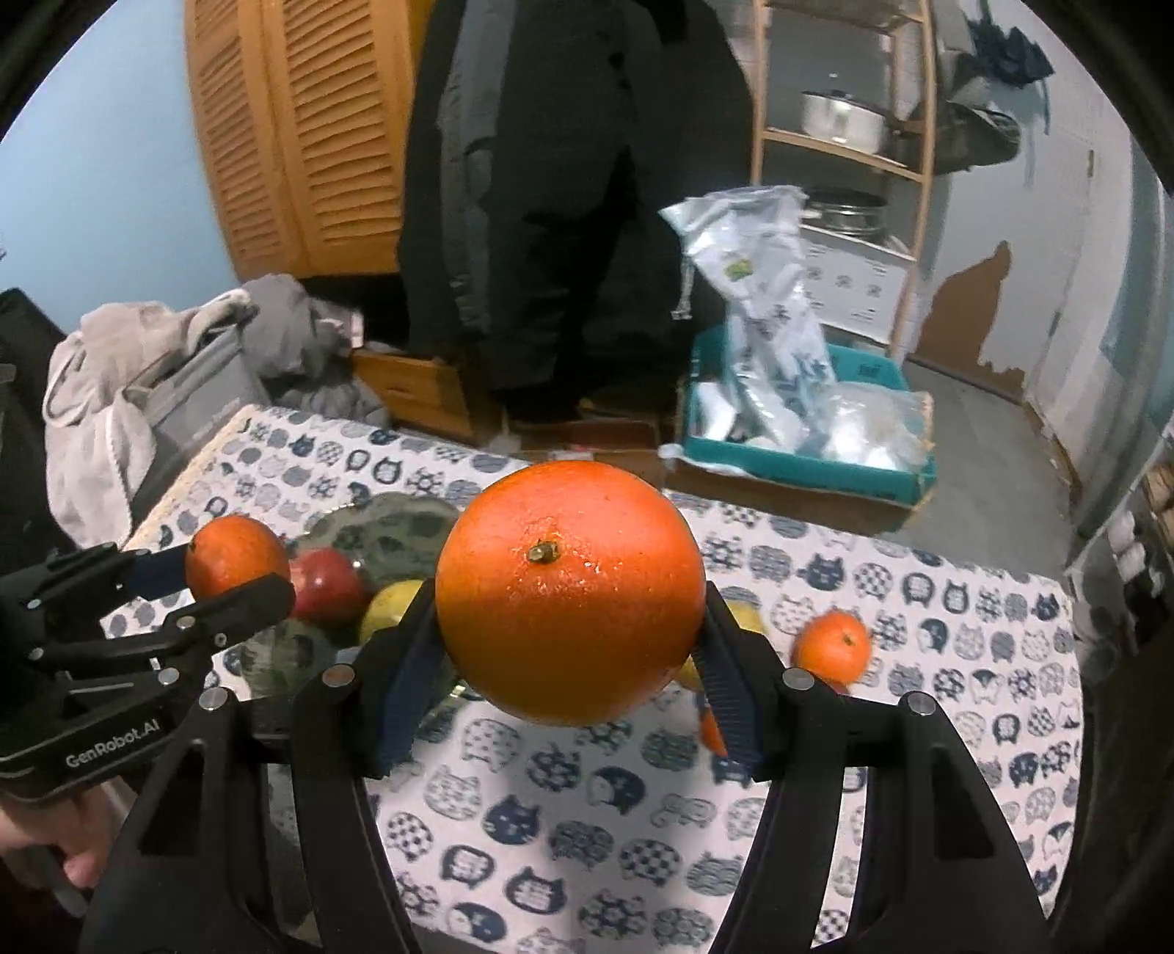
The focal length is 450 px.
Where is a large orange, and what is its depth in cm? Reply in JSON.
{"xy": [569, 574], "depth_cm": 8.4}
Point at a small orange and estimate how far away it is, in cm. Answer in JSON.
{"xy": [833, 647], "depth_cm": 27.1}
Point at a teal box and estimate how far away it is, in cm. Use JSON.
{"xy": [853, 365], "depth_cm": 61.9}
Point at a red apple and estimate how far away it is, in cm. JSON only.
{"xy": [328, 584], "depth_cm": 33.0}
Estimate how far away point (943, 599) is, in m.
0.306
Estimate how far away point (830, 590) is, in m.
0.343
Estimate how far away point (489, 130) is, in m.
0.451
